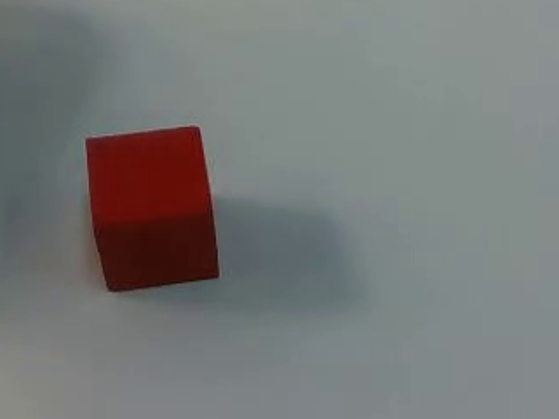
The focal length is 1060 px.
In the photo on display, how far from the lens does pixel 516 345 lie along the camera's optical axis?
0.438m

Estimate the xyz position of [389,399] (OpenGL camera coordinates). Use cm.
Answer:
(4.4, -7.6, -42.4)

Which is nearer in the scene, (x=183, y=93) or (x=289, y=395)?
(x=289, y=395)

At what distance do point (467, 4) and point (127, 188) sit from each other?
237 millimetres

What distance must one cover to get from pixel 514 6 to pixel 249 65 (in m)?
0.147

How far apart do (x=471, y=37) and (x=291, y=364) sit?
0.218 m

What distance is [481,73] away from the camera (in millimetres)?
538

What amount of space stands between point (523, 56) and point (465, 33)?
0.032m

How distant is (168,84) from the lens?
1.760 ft

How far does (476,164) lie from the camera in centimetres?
50.1

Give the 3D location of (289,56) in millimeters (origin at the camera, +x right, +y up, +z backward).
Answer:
(5, 80, -548)

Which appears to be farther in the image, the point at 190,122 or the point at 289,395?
the point at 190,122

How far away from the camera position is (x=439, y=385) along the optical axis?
42.8 centimetres

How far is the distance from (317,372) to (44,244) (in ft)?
0.453

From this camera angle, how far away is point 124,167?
43.8cm

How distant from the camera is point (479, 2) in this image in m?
0.572

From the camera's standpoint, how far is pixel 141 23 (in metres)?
0.565

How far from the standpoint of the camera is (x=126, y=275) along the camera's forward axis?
0.448m

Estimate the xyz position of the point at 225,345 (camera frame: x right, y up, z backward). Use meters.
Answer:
(-0.022, -0.057, -0.440)

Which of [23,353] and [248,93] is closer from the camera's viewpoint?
[23,353]

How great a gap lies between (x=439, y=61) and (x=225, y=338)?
19.5 cm
